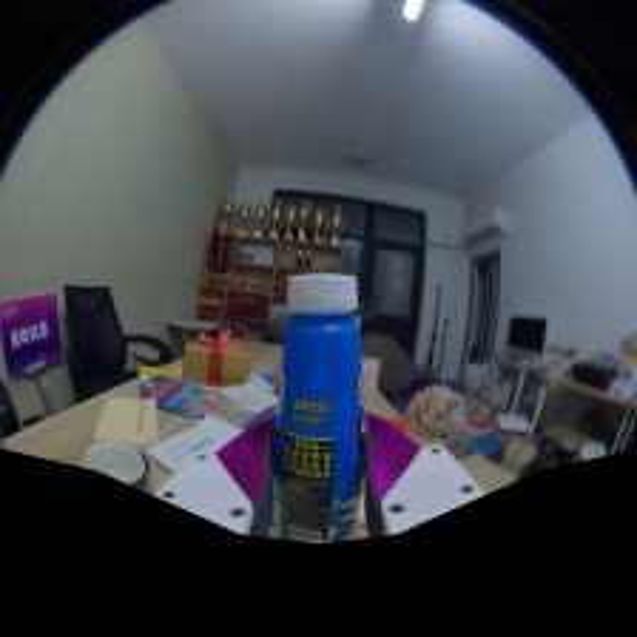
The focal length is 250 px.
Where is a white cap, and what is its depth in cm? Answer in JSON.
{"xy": [322, 291], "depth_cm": 9.8}
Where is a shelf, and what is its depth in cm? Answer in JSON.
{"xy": [277, 251], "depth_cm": 308.9}
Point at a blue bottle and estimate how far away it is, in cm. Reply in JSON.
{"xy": [319, 399], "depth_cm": 9.5}
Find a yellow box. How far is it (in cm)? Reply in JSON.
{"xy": [217, 359], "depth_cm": 68.0}
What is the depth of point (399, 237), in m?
3.399
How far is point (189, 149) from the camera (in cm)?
190.1
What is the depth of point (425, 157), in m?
2.465
